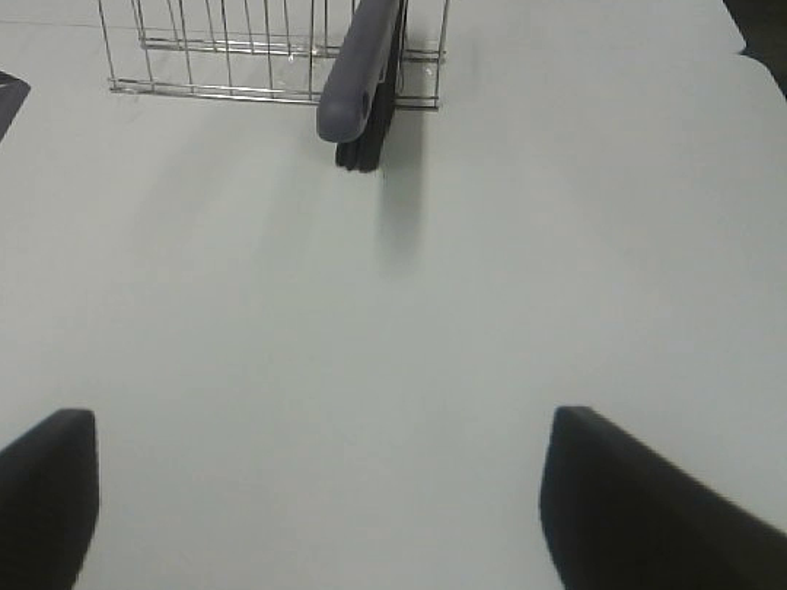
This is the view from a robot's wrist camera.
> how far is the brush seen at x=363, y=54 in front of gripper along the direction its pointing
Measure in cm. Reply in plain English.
Looking down the gripper's axis, the fingertips are behind the brush seen at x=363, y=54 by 39.5cm.
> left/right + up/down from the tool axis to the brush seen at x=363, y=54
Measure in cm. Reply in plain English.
The in-plane displacement between the gripper axis and the brush seen at x=363, y=54 amounts to 3.6cm right and 3.3cm up.
